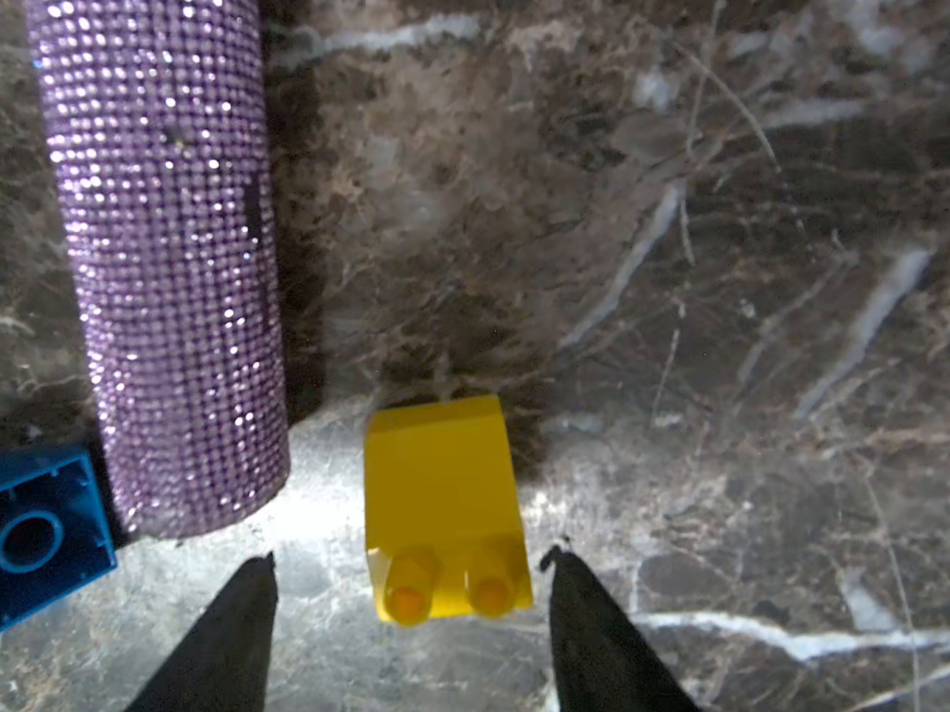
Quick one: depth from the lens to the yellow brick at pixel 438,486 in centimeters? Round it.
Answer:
About 10 centimeters
